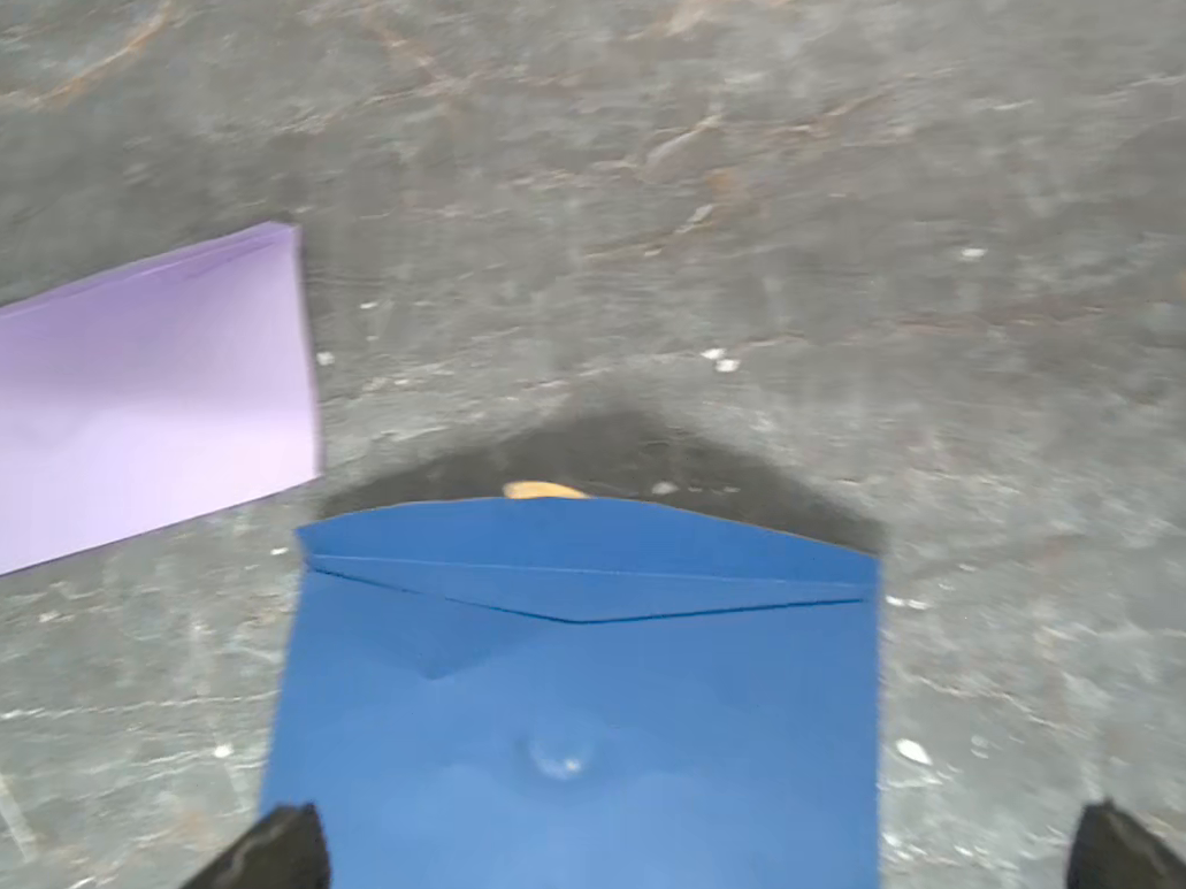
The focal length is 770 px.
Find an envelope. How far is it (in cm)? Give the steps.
Pixel: (576, 719)
Endpoints: (283, 681), (876, 741)
Size in the image = sqrt((876 - 283)^2 + (741 - 681)^2) = 596 px
Real size ≈ 21.6 cm
Depth = focal length * real size / size in the image = 770 * 21.6 / 596 = 27.9 cm
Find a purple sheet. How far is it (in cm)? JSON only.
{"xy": [116, 407], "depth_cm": 32.1}
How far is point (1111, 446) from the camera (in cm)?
28.5
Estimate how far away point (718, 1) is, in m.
0.353
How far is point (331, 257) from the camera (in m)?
0.333
